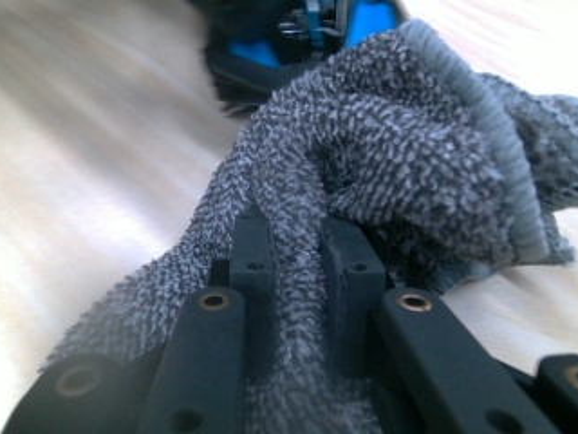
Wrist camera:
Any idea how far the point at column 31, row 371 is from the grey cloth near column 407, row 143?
About 11.8 cm

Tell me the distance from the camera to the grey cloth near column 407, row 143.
About 8.2 cm

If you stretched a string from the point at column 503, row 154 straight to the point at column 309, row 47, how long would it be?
About 6.9 cm

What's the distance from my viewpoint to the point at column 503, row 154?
About 7.8 cm

